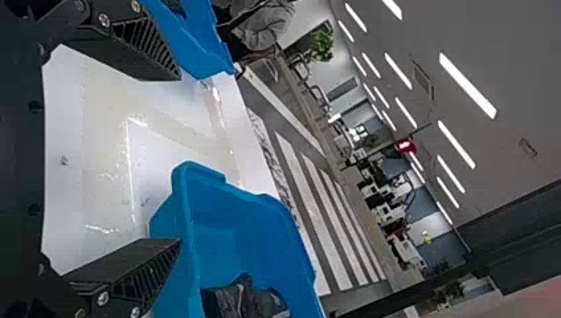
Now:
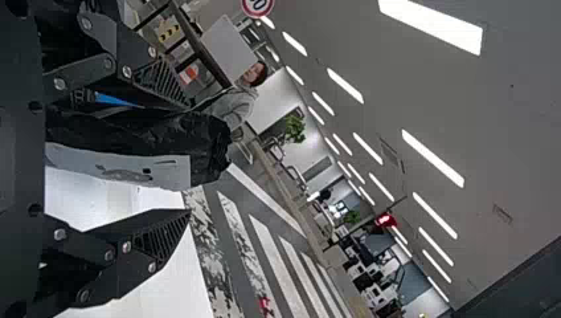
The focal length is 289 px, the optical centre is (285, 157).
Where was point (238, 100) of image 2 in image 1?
[275, 15]
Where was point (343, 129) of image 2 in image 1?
[374, 48]
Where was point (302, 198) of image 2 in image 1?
[324, 119]
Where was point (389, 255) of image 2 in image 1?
[403, 179]
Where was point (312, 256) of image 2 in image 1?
[330, 174]
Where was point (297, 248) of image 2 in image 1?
[316, 165]
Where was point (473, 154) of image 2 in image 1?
[512, 84]
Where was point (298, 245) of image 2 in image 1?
[318, 163]
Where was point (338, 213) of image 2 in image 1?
[357, 137]
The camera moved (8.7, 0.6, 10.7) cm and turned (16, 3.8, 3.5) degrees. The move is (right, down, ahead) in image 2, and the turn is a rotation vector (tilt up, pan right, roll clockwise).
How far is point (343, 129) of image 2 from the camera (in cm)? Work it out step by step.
In image 1: (374, 48)
Lens distortion: small
Without the rotation = (374, 48) rotated by (-16, -3.8, -3.5) degrees = (345, 130)
Parallax in x = 345 - 343 = 2 px, too small to triangulate
Estimated depth: about 740.1 cm
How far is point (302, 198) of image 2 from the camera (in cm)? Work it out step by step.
In image 1: (324, 119)
Lens distortion: small
Without the rotation = (324, 119) rotated by (-16, -3.8, -3.5) degrees = (305, 198)
Parallax in x = 305 - 302 = 3 px, too small to triangulate
Estimated depth: about 758.9 cm
